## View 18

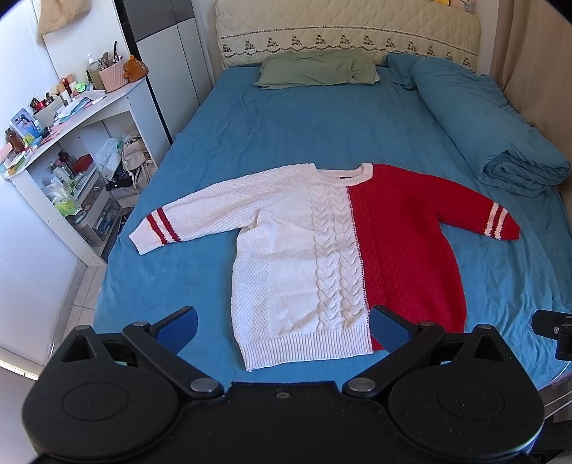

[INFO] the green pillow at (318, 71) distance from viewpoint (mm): 1197
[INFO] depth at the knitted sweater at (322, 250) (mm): 605
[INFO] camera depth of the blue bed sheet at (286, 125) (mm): 974
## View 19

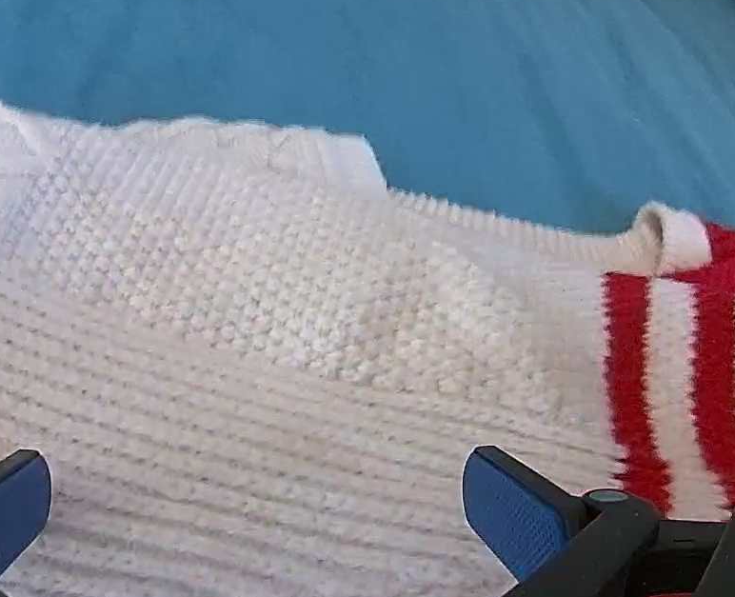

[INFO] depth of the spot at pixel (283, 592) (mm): 166
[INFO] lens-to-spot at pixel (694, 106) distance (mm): 506
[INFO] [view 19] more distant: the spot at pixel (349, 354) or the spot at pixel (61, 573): spot at pixel (349, 354)
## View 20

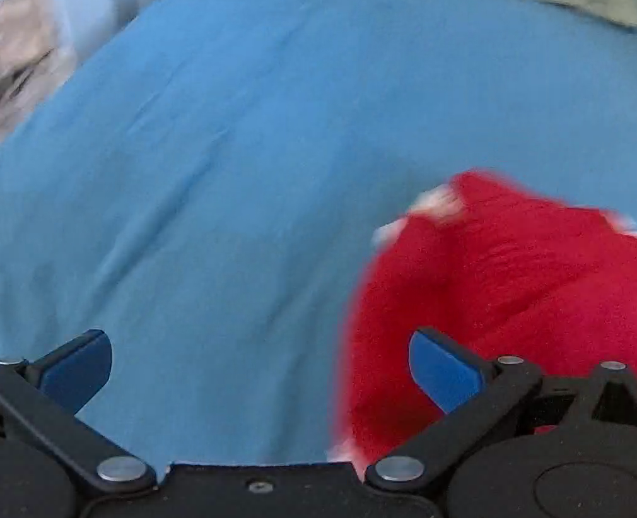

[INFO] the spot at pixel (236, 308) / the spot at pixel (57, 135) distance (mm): 261
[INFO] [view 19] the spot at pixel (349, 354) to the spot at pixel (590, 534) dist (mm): 125
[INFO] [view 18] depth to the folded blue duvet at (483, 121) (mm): 677
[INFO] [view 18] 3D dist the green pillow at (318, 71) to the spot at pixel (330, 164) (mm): 779
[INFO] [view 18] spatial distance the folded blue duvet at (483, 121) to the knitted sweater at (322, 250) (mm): 781
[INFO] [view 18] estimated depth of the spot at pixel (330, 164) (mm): 814
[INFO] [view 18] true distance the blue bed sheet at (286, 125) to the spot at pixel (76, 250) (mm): 1159
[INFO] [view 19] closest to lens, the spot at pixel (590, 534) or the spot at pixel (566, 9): spot at pixel (590, 534)
